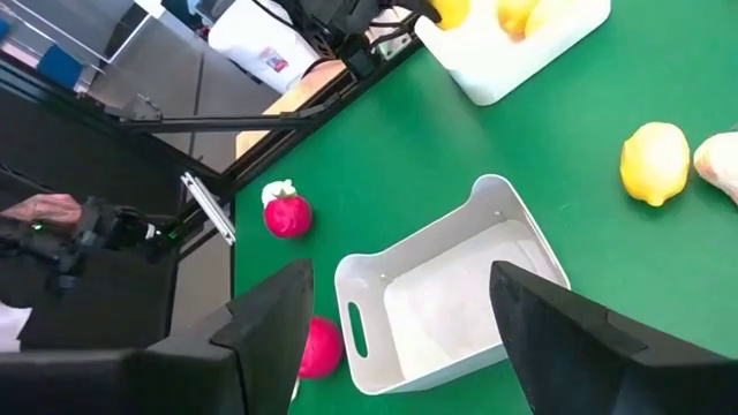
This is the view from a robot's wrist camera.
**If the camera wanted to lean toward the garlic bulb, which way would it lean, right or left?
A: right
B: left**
A: right

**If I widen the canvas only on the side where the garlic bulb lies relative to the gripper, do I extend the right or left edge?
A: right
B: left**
A: right

